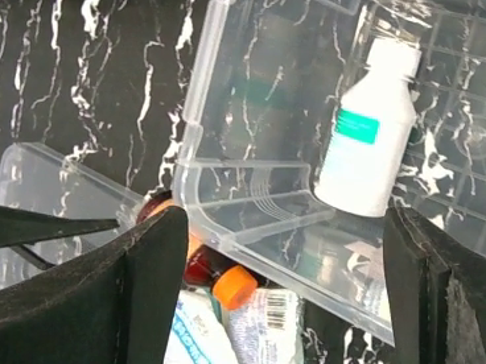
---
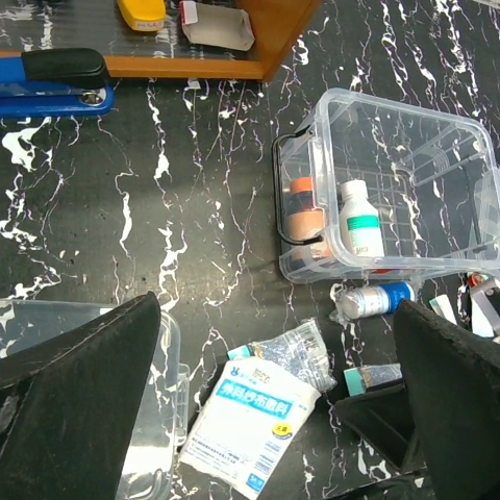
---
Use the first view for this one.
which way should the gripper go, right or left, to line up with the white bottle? Right
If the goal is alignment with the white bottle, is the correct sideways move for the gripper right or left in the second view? Right
